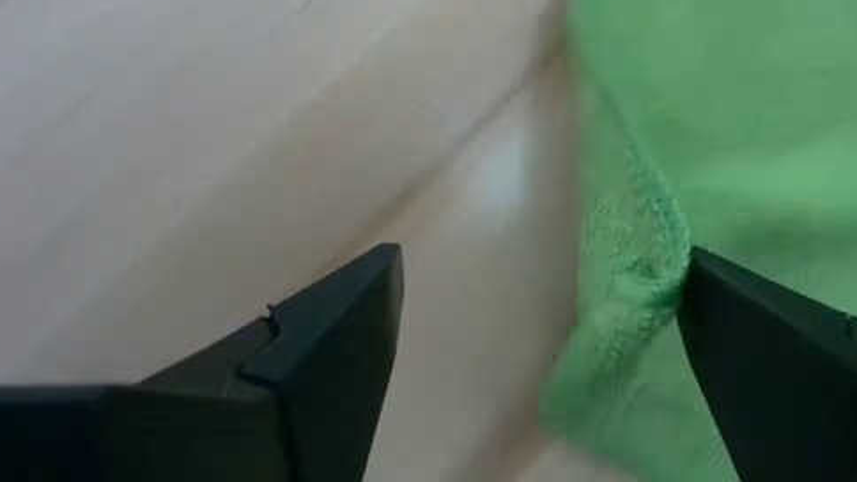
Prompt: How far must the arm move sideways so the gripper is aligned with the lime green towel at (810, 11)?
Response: It comes to 3.2 inches right.

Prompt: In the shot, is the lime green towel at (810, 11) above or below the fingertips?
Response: The lime green towel at (810, 11) appears above the fingertips in the shot.

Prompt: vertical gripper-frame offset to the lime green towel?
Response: Moving 1.7 inches up aligns it.

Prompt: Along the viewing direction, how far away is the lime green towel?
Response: 6.4 inches from the camera.

